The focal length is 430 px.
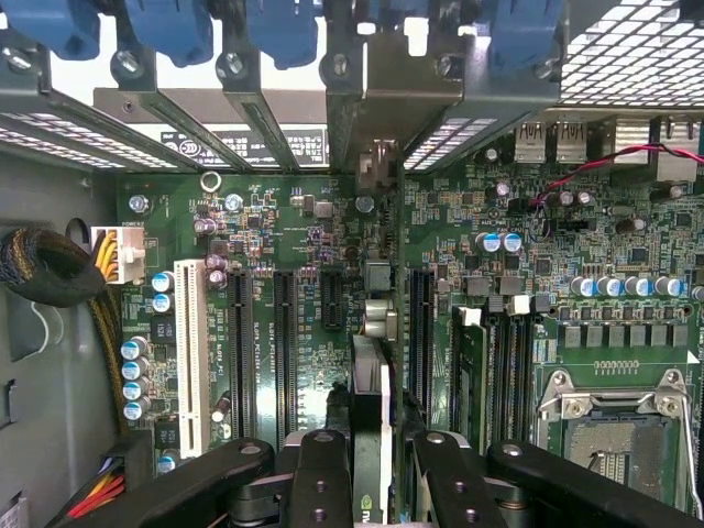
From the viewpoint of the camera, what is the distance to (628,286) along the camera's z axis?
0.20 m

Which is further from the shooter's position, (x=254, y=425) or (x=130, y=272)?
(x=254, y=425)

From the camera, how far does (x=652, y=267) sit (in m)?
0.20

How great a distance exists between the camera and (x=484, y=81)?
0.09 m

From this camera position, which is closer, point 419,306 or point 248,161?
point 248,161

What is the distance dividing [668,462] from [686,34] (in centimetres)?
19.9

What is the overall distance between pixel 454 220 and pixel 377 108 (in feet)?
0.36

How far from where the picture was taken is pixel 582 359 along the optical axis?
204 mm

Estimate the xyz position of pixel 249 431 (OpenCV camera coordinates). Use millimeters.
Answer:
(-47, 75, 199)

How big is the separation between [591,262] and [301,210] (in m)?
0.14

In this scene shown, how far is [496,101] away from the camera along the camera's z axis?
0.09 m

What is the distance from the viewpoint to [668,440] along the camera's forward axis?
208 millimetres

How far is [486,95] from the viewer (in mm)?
86

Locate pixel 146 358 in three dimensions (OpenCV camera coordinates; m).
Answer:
(-0.092, 0.040, 0.194)

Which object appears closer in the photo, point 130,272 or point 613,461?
point 130,272

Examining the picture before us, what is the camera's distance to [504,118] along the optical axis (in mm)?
99

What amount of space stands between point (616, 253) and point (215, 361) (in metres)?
0.19

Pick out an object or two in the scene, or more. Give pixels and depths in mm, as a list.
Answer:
- gpu (372, 411): 128 mm
- motherboard (286, 220): 194 mm
